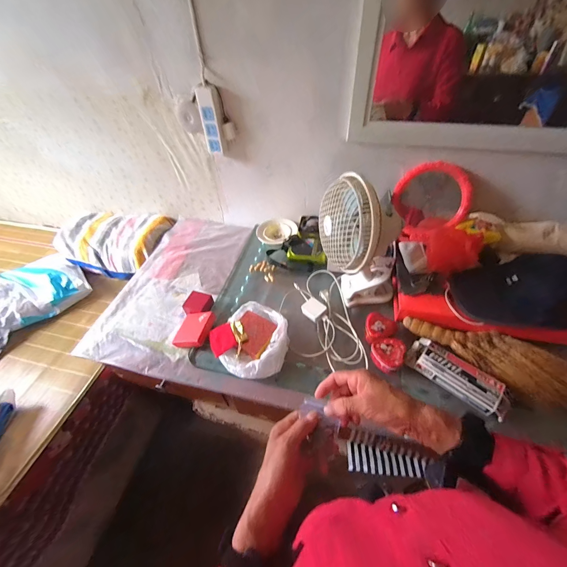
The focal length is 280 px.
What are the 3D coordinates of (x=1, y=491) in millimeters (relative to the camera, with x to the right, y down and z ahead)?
(-672, 495, 675)

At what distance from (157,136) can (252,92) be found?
353mm

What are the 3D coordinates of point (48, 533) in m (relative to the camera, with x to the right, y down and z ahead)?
(-0.604, 0.643, 0.728)

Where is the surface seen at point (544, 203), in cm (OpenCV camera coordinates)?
(67.4, -20.7, 73.1)

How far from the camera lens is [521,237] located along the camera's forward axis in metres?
0.776

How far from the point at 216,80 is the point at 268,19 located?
7.25 inches

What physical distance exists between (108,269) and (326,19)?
1043 mm

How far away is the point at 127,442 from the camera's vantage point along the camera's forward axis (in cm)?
105.7

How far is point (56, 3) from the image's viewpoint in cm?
71.5

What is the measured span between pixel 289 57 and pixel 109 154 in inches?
28.33

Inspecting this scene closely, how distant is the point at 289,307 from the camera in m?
0.795

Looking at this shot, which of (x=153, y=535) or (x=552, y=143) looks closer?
(x=552, y=143)

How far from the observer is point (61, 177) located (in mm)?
1162

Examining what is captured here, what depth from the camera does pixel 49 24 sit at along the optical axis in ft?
2.477

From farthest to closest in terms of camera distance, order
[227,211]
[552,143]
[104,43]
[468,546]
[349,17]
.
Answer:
[227,211] > [104,43] > [552,143] > [349,17] > [468,546]

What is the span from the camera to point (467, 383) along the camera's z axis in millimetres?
570

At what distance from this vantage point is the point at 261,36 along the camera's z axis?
656 mm

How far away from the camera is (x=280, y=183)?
35.99 inches

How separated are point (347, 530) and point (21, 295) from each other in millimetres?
1257

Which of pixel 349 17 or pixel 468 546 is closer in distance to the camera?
pixel 468 546

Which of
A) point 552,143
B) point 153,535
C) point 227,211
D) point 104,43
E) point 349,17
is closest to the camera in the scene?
point 349,17

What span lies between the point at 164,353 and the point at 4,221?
1.408 m

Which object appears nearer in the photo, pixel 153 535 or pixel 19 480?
pixel 19 480
